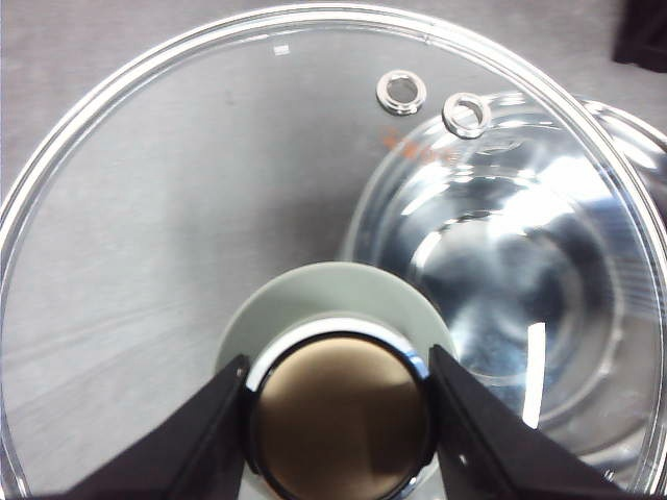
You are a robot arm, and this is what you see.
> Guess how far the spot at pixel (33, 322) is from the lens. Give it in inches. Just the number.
15.7
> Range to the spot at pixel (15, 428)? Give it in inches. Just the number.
14.9
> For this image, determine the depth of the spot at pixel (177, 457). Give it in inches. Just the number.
3.0
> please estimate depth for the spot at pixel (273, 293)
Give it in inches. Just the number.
4.9
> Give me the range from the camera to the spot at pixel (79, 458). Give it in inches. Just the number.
14.8
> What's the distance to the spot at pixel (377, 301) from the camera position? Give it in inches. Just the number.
4.7
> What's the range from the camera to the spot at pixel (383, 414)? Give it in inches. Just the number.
4.1
